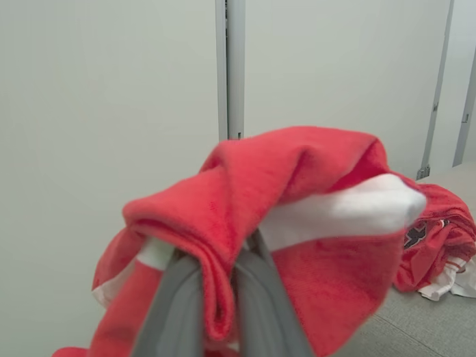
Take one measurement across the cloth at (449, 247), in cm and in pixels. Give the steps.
Real size ≈ 13.6 cm
Edge pixels: (438, 300), (460, 199)
Size in pixels = √((460 − 438)² + (300 − 199)²) = 103 px
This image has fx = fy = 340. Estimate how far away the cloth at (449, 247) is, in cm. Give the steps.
Depth = focal length × real size ÷ size in pixels = 340 × 13.6 ÷ 103 = 44.9 cm
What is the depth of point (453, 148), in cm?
132.4
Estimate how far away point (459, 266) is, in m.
0.43
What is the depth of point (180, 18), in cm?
65.7
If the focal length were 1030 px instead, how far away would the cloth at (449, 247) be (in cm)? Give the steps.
Depth = focal length × real size ÷ size in pixels = 1030 × 13.6 ÷ 103 = 136.0 cm
